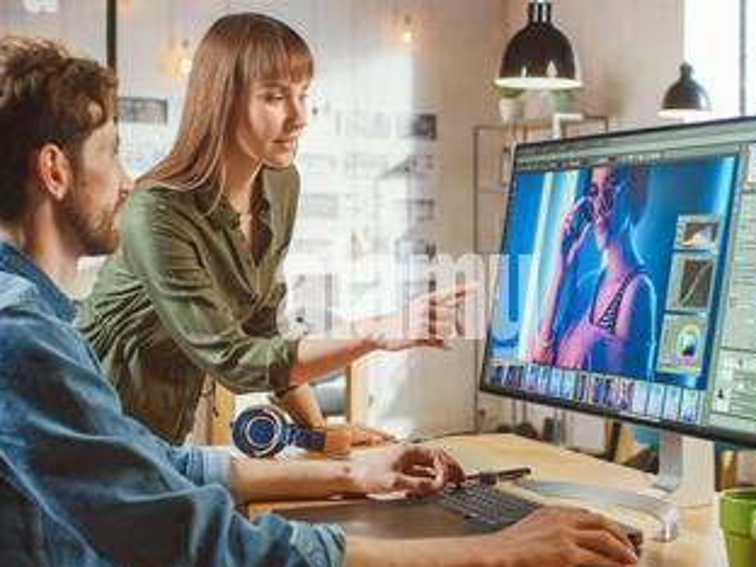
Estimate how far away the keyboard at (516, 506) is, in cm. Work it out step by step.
Edge pixels: (448, 489), (637, 546)
Physical size ~ 21.2 cm
Apparent size = sqrt((637 - 448)**2 + (546 - 489)**2) = 197 px
Focal length ~ 1190 px
Distance = focal length * physical size / apparent size = 1190 * 21.2 / 197 = 128.1 cm
